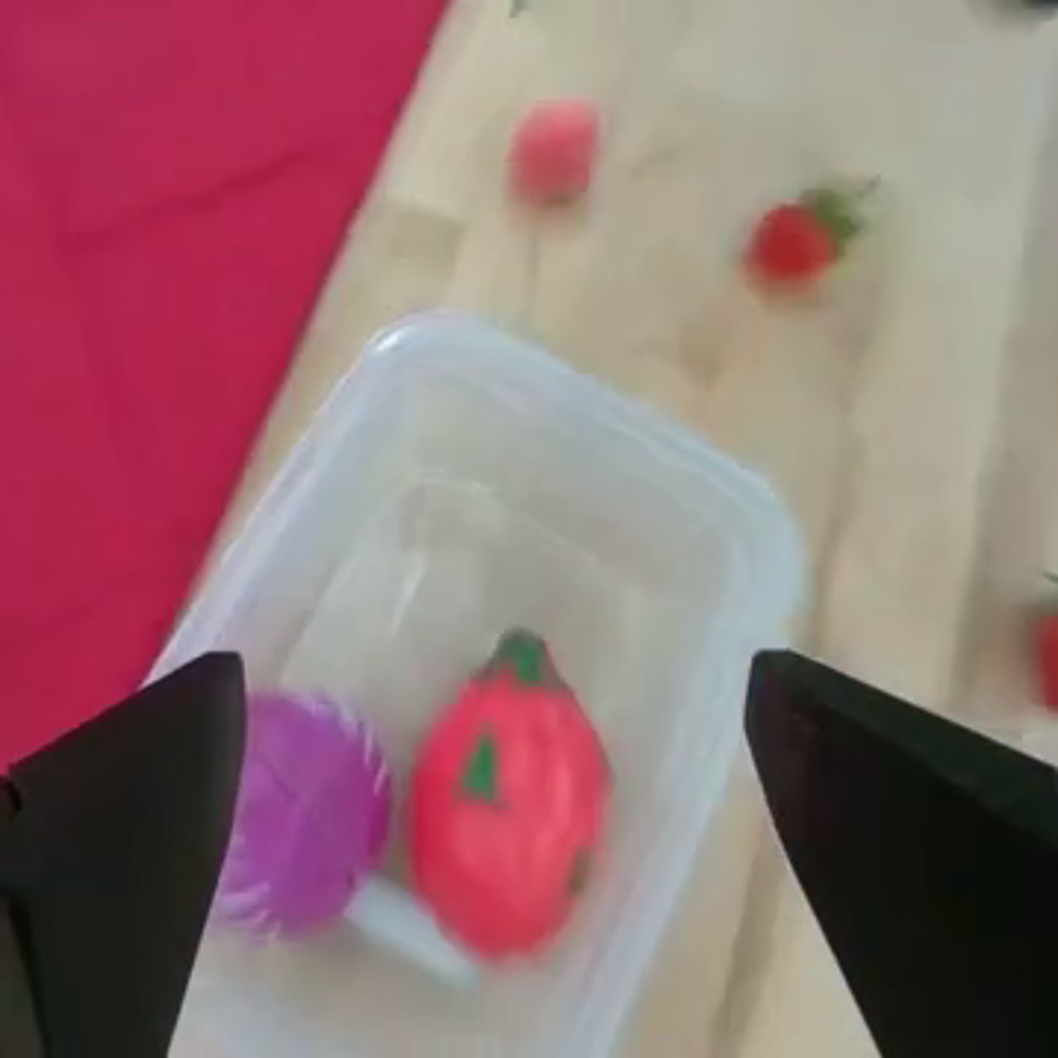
A straight line from the large red fruit @ (511,782) to the purple-and-white striped ball @ (313,776) would be 44 mm long.
